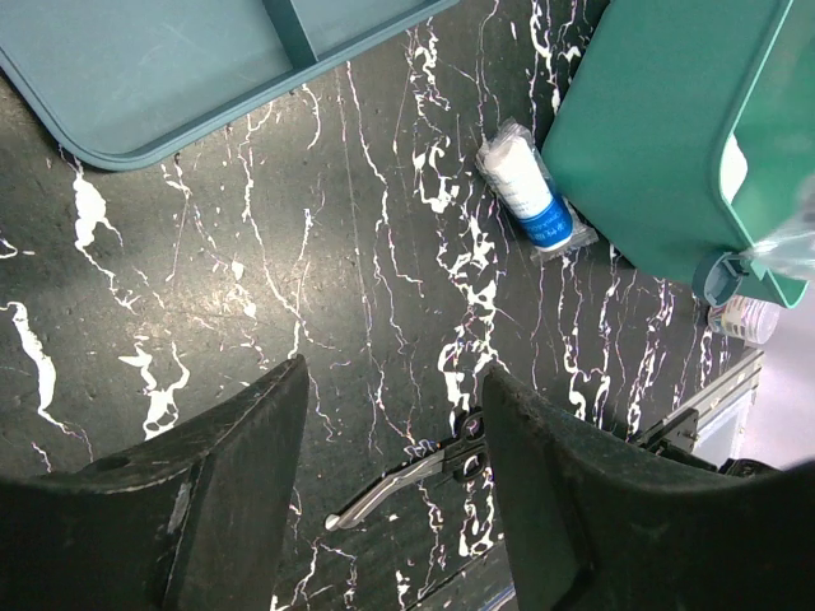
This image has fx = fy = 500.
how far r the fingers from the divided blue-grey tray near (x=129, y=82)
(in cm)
16.3 cm
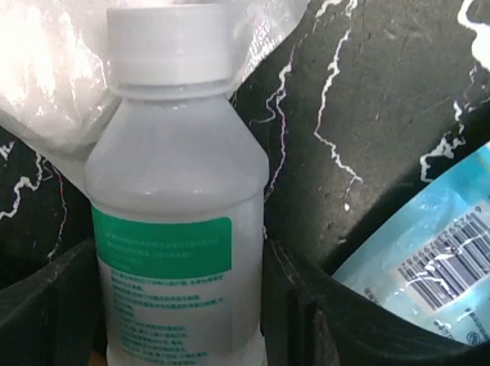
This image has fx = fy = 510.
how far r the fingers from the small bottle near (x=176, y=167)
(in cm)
4.4 cm
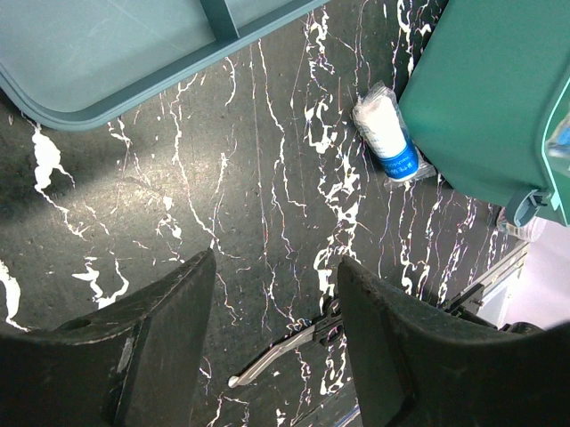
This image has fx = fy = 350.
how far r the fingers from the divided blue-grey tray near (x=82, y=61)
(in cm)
13.2 cm
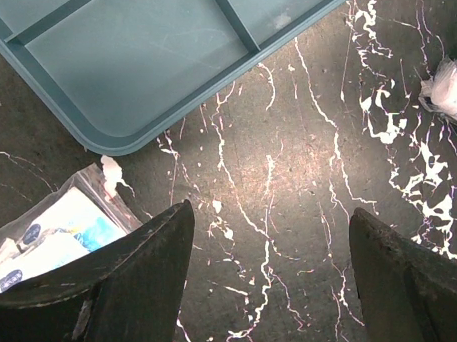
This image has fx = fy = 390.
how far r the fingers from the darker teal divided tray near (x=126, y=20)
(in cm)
14.6 cm
